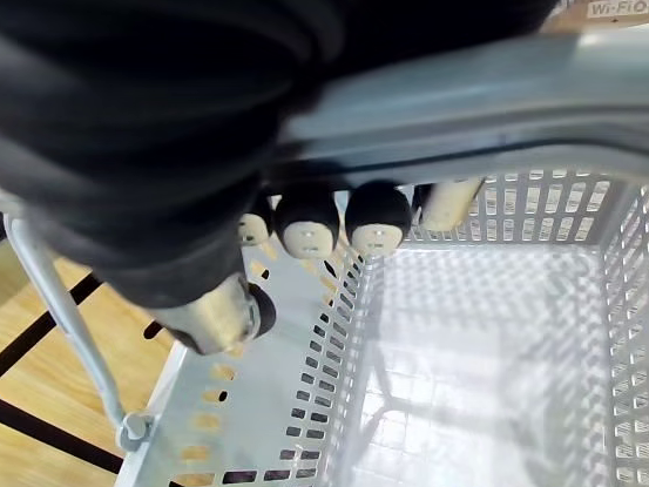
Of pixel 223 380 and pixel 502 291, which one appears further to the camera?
pixel 502 291

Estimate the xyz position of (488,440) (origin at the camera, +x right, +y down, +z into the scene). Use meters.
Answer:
(0.126, 0.152, 0.274)

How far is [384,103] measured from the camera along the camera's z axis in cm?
6.5

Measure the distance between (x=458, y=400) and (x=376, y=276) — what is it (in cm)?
13.5

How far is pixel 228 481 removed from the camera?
0.681 feet

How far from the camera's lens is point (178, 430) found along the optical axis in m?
0.176

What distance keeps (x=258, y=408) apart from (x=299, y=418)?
0.175 ft

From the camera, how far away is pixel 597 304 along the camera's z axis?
0.295 metres

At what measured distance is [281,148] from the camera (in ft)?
0.249

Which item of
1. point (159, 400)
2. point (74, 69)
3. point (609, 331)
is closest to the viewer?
point (74, 69)

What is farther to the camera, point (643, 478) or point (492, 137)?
point (643, 478)

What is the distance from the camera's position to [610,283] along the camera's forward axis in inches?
11.27

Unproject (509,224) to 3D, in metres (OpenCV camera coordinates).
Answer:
(0.166, -0.017, 0.326)

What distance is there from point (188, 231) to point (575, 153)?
0.069 m

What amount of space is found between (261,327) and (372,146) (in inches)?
2.75

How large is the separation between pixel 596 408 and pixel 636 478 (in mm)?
54

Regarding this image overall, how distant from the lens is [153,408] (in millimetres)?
168

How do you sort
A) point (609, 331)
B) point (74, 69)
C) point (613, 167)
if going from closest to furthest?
point (74, 69), point (613, 167), point (609, 331)

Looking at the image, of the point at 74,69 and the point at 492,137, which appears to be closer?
the point at 74,69

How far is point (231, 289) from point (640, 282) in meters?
0.285

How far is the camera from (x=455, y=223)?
0.108m

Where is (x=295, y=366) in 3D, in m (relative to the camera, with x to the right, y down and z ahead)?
(-0.023, 0.095, 0.269)

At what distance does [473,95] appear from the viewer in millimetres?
60
